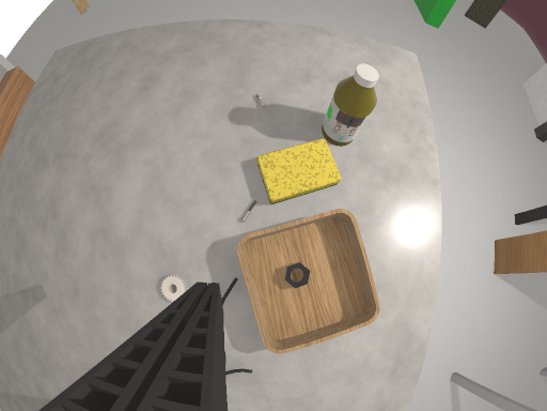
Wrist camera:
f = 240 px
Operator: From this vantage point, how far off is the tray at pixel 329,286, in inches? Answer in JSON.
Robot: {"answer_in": 13}
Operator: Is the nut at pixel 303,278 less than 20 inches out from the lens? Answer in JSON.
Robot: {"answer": true}
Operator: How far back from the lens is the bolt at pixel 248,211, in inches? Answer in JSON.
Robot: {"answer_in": 14}
